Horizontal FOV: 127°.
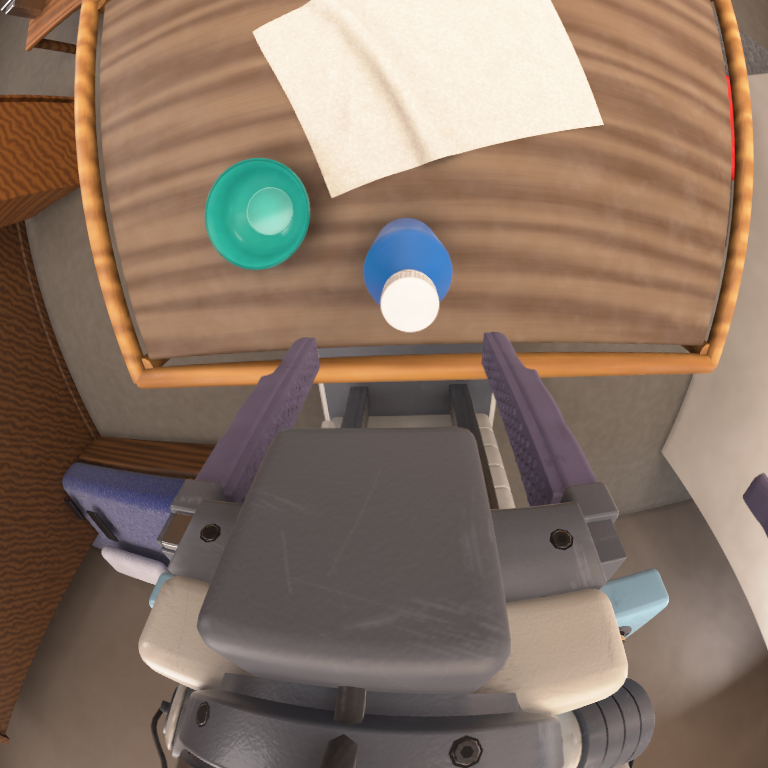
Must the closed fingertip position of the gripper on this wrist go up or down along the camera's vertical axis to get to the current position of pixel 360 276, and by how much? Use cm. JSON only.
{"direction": "up", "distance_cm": 11.3}

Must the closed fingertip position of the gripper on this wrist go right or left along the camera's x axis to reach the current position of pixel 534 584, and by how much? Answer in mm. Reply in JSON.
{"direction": "right", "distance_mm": 17}

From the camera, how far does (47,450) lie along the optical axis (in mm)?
1181

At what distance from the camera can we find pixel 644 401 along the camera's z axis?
4.190 feet

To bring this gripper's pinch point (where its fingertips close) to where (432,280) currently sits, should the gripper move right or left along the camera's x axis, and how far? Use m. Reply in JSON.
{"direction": "right", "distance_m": 0.025}

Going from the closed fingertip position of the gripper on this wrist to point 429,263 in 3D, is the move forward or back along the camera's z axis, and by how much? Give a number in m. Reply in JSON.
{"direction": "forward", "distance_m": 0.059}

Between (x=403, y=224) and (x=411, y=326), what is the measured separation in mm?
135

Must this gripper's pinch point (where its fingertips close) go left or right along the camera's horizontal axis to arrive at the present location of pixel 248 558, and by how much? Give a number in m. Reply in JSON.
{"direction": "left", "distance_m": 0.022}

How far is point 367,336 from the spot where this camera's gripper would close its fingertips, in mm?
282

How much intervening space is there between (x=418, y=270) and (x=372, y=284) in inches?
1.82

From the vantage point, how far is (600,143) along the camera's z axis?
0.289m

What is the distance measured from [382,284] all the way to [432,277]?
1.35 inches

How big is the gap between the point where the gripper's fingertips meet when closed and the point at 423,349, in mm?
818

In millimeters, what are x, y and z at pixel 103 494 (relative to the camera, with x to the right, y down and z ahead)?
(-1348, 531, 1224)

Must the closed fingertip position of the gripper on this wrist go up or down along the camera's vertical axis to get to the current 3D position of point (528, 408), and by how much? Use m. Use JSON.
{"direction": "down", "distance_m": 0.025}

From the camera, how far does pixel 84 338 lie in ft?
4.109

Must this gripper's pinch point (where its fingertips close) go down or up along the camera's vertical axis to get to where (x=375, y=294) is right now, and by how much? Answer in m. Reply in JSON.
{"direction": "up", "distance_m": 0.050}

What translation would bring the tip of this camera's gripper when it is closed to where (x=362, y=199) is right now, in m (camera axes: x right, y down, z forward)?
(-0.032, -0.192, 0.187)

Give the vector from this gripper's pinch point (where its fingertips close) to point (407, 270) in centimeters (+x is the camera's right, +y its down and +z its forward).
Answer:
(0.7, -5.2, 3.4)

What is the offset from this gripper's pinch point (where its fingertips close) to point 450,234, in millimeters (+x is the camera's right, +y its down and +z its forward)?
(69, -156, 203)
